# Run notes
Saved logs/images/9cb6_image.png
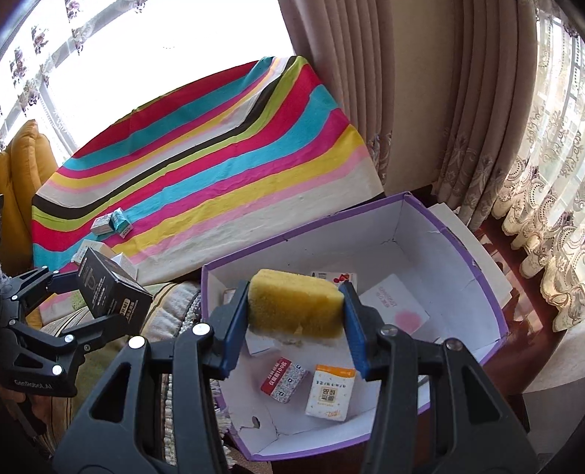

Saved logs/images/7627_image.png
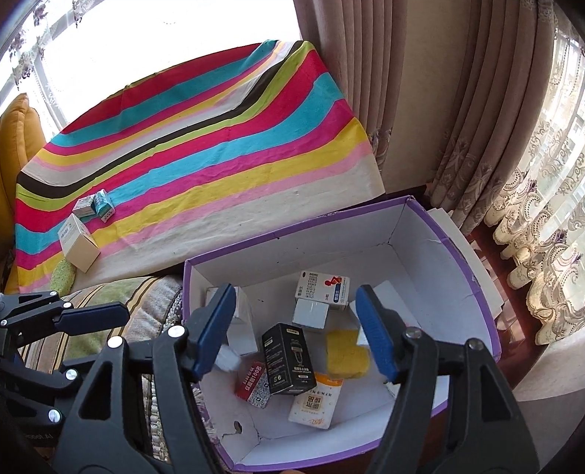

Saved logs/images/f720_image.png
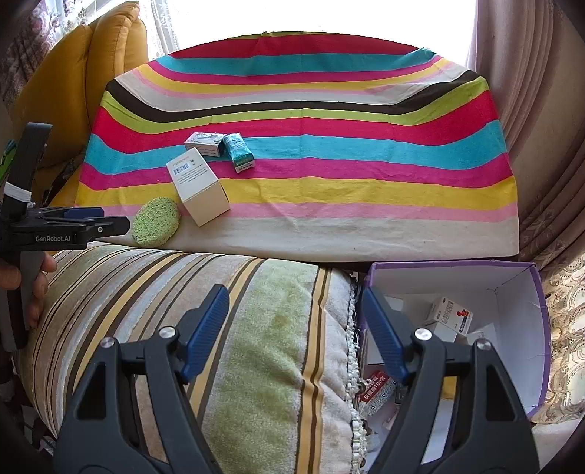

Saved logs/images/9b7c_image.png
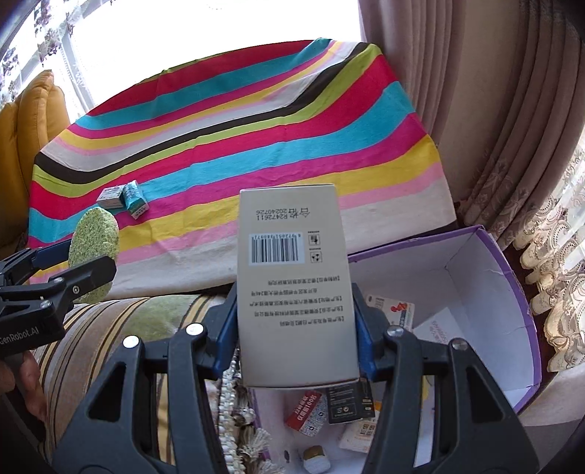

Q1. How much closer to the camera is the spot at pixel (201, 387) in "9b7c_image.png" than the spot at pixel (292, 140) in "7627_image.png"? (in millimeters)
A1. 310

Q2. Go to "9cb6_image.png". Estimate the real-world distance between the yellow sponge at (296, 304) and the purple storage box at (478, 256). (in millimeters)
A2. 395

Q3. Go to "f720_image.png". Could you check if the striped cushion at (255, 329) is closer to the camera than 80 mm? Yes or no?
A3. no

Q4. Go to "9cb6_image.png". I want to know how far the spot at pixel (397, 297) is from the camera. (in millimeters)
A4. 278

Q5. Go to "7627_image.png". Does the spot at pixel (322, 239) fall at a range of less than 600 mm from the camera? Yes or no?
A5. yes

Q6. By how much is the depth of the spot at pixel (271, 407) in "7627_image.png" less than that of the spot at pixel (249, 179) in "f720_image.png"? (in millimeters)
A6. 78

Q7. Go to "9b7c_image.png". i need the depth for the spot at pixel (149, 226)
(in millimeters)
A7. 281

